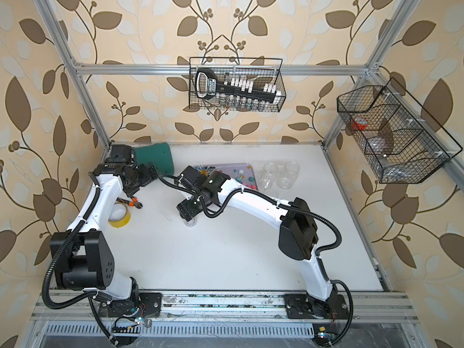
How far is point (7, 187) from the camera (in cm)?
63.7
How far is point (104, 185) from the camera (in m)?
0.555
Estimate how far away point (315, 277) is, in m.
0.592
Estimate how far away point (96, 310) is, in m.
0.740
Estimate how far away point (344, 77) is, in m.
0.978
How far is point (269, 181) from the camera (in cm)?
101.1
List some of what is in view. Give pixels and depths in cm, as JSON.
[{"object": "red item in basket", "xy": [360, 124], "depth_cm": 82.5}, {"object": "black socket set rack", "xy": [234, 94], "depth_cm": 87.1}]
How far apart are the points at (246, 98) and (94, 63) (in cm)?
62.7
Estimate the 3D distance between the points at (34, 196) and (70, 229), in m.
0.407
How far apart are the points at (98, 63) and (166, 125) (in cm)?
39.8
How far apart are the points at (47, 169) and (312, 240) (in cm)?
86.7
